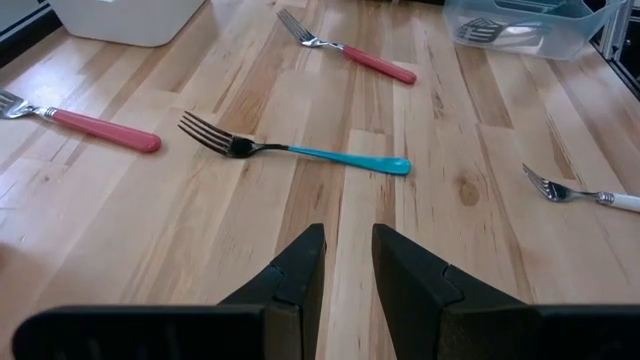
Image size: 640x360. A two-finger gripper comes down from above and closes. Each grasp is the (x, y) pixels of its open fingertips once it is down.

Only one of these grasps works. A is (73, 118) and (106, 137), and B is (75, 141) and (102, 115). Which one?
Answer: B

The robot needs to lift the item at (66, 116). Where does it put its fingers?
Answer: [[77, 150], [118, 113]]

